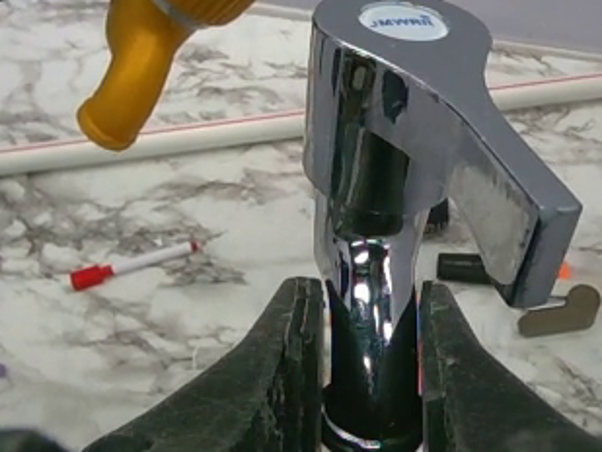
i need the depth for the spot at pixel (x=76, y=265)
Use cm. Answer: about 67.6 centimeters
i need the depth for the spot at pixel (x=213, y=287)
Use cm. Answer: about 64.6 centimeters
i need the depth for the spot at pixel (x=246, y=219)
Use cm. Answer: about 68.3 centimeters
